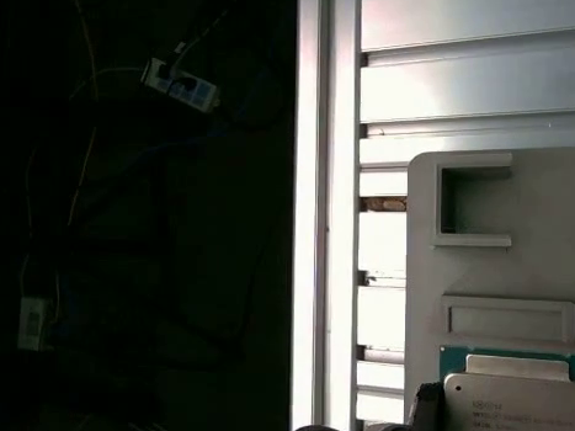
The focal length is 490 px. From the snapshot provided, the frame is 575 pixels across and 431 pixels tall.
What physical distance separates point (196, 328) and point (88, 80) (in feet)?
3.039

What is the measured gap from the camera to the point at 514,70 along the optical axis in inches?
9.11

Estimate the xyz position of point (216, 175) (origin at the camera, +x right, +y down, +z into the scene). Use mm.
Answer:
(-197, -110, 1363)

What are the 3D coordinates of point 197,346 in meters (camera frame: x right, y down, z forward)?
(-0.251, 0.367, 1.364)

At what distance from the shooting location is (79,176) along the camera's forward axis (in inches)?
65.10

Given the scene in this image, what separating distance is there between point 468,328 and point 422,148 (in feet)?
0.307

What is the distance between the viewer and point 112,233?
157.4 cm

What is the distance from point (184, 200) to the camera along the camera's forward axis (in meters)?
1.421

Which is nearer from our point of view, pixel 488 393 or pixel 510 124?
pixel 488 393

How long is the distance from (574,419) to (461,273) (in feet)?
0.368

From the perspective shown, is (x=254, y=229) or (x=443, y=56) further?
(x=254, y=229)

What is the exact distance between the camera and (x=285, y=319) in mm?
1221

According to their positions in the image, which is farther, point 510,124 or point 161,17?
point 161,17

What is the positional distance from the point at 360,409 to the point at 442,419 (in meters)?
0.124

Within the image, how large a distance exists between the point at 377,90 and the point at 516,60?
0.233 feet

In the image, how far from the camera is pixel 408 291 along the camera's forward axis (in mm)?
253

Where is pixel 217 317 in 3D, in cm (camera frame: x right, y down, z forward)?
(-19.1, 27.7, 133.3)

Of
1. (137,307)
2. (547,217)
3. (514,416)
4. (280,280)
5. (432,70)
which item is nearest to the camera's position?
(514,416)

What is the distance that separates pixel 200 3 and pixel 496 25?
1.348 meters

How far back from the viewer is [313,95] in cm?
27.1

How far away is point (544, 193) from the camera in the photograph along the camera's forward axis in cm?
21.6

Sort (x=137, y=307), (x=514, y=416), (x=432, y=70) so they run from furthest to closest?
(x=137, y=307)
(x=432, y=70)
(x=514, y=416)

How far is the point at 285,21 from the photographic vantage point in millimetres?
1269
